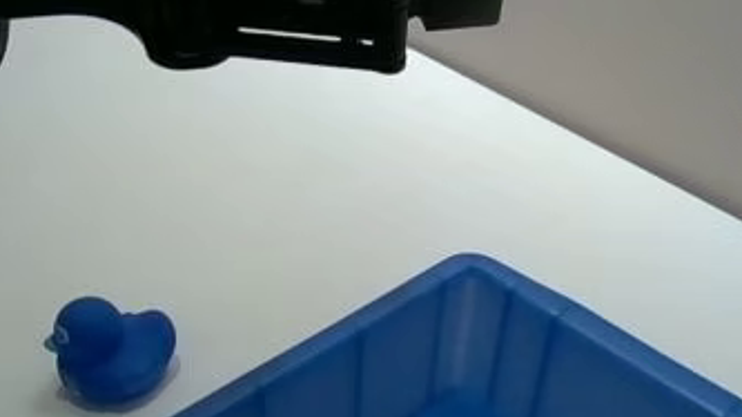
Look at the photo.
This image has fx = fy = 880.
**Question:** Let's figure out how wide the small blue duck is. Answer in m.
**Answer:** 0.051 m

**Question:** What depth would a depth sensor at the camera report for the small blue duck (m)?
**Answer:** 0.368 m

